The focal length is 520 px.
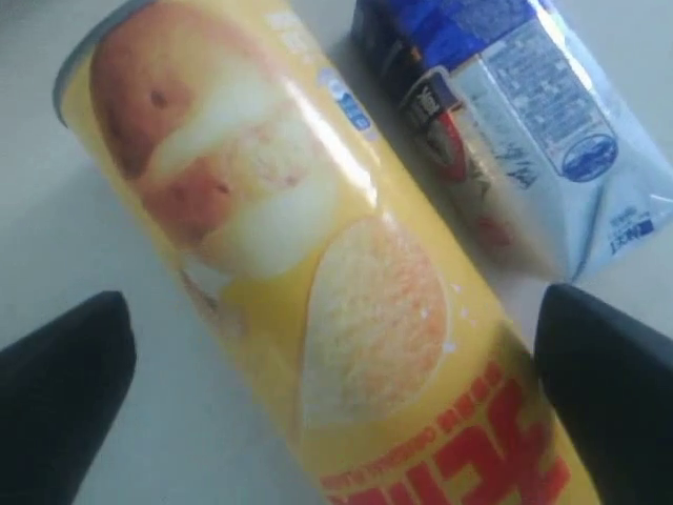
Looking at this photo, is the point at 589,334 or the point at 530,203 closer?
the point at 589,334

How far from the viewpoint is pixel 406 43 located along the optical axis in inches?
5.42

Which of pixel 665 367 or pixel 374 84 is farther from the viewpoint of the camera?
pixel 374 84

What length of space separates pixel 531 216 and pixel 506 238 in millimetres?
15

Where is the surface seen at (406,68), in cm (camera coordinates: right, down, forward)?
(2.0, -4.4, 14.4)

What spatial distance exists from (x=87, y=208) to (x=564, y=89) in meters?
0.143

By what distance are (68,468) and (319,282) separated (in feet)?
0.195

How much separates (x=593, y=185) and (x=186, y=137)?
9.5 centimetres

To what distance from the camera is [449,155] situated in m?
0.145

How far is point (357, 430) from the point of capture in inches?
4.00

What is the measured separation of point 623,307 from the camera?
175mm

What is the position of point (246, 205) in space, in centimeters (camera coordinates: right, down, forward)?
(-1.7, -0.5, 10.0)

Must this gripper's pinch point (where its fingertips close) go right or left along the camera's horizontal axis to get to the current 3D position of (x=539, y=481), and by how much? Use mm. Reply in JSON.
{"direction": "right", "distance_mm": 39}

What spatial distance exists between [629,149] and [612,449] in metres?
0.070

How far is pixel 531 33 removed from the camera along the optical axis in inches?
5.11

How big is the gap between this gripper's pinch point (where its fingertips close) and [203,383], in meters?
0.065

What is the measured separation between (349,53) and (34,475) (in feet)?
0.466

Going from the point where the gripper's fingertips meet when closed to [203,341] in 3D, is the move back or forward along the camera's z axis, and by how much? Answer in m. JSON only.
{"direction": "forward", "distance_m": 0.046}

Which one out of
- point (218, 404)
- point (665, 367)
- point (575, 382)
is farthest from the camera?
point (218, 404)

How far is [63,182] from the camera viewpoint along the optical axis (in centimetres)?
16.5

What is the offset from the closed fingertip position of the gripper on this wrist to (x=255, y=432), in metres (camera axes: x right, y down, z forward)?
(-0.027, 0.032, 0.044)

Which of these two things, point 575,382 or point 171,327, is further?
point 171,327

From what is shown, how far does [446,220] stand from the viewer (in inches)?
6.70

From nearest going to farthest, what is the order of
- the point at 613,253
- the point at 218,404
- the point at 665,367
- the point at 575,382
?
the point at 665,367, the point at 575,382, the point at 613,253, the point at 218,404

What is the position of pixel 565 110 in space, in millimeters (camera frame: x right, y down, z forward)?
(56, -29, 127)

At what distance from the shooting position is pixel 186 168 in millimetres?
102

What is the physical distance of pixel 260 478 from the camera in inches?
6.42
